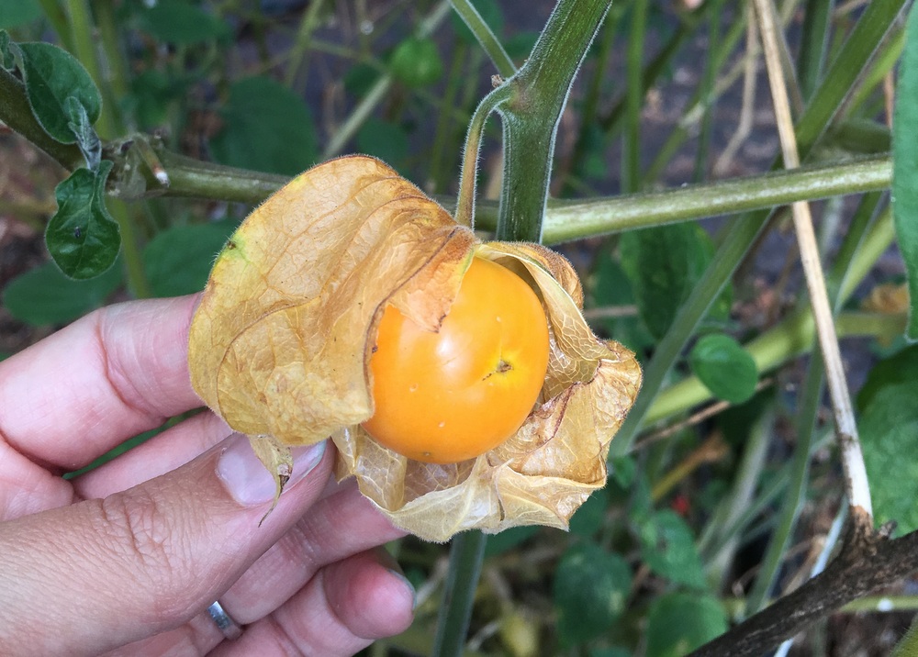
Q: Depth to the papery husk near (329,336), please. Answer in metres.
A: Approximately 0.143 metres.
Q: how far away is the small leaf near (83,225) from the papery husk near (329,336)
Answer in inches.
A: About 1.8 inches apart.
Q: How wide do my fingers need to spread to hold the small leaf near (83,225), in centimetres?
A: It's about 1.0 centimetres across.
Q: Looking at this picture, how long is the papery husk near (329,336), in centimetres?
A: 6.1 centimetres, roughly.
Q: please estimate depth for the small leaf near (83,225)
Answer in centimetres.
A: Its depth is about 16.0 centimetres.
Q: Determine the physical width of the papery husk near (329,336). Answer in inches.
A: roughly 1.7 inches
